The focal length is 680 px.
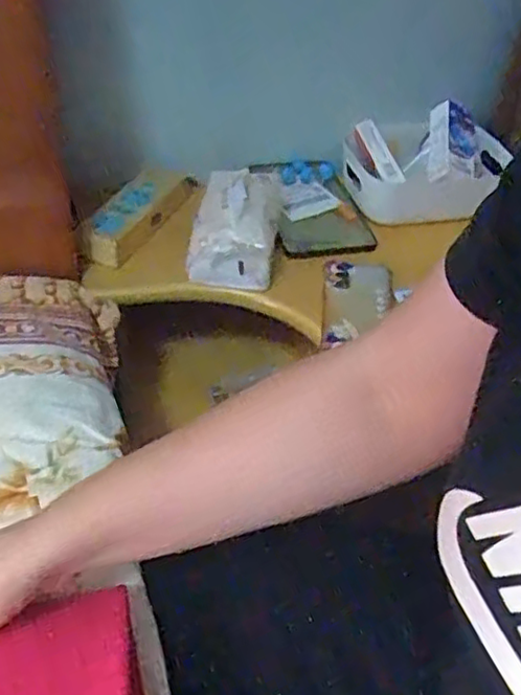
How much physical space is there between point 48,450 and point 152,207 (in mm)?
373

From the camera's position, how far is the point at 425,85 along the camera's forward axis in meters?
0.98

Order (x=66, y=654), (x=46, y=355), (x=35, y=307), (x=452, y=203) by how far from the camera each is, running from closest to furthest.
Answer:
1. (x=66, y=654)
2. (x=46, y=355)
3. (x=35, y=307)
4. (x=452, y=203)

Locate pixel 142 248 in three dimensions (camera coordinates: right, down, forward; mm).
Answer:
(-141, -119, 810)

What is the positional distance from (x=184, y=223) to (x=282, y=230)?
0.12 metres

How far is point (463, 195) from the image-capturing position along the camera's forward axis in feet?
2.88

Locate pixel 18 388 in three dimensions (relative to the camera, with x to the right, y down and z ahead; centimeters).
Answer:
(-20.2, 3.4, 56.7)

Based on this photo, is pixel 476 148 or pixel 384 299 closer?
pixel 384 299

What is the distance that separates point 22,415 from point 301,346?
16.49 inches

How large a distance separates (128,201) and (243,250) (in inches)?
6.59

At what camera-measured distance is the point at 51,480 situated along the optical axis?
52.0 centimetres

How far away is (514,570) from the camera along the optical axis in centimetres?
25.2

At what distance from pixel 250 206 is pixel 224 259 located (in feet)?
0.22

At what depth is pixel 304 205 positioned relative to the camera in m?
0.91

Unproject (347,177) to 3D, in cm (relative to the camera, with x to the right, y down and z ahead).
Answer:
(12.0, -23.4, 92.8)

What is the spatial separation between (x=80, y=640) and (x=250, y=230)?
0.44 m

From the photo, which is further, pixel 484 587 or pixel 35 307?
pixel 35 307

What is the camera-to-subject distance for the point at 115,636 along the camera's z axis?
0.42 metres

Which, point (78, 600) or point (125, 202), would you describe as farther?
point (125, 202)

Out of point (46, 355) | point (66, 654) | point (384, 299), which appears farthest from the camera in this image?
point (384, 299)

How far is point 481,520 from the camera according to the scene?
268 millimetres

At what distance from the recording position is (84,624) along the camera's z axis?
0.42 metres

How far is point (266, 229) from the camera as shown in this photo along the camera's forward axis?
0.73 metres
